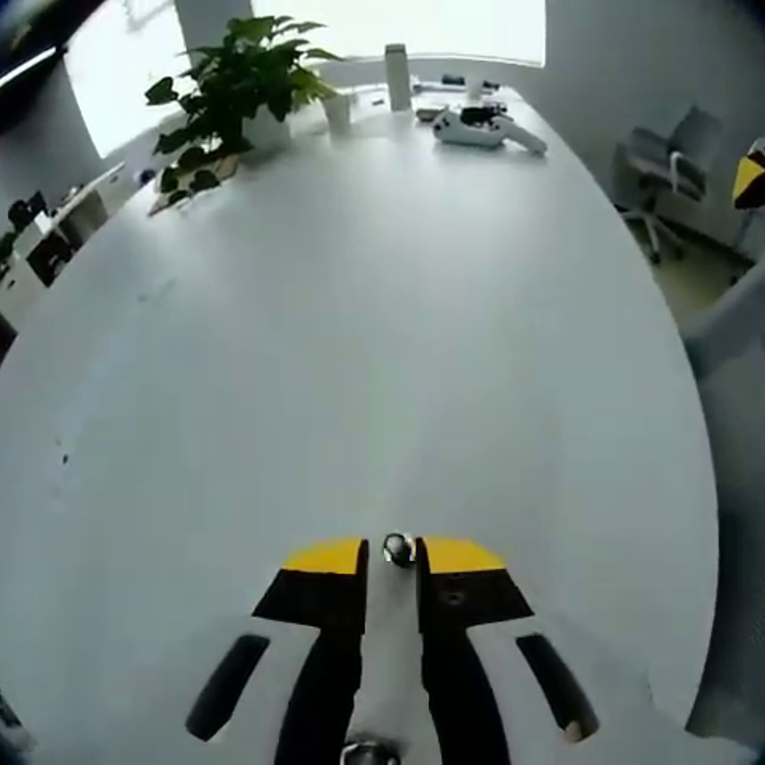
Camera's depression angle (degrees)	57°
